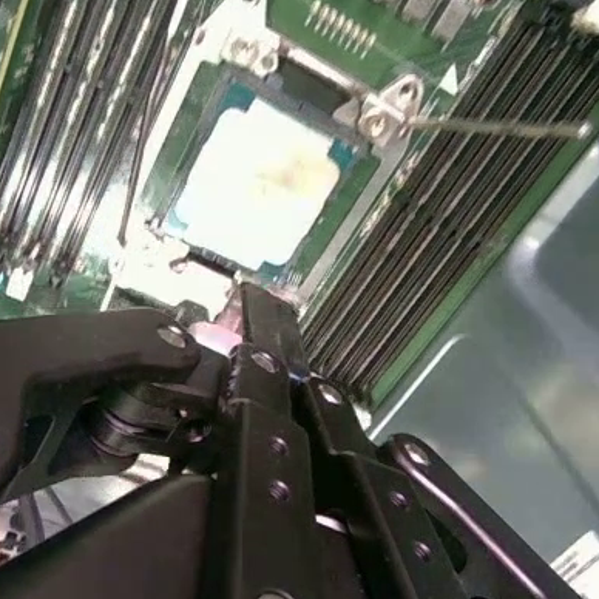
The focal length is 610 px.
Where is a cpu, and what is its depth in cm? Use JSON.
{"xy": [257, 182], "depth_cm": 19.9}
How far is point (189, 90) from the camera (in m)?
0.190
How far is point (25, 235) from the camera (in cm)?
21.2
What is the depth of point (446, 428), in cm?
21.7
